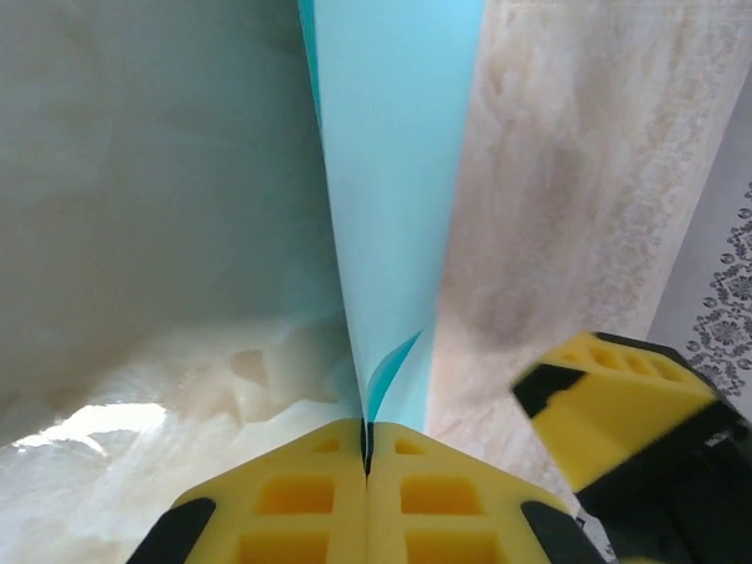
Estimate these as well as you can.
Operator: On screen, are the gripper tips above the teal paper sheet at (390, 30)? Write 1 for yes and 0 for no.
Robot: 0.
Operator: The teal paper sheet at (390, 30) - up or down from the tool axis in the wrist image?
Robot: Up.
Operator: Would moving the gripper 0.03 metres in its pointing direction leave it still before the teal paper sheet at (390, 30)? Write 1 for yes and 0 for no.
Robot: 1
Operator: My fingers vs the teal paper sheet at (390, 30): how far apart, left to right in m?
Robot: 0.005 metres right.
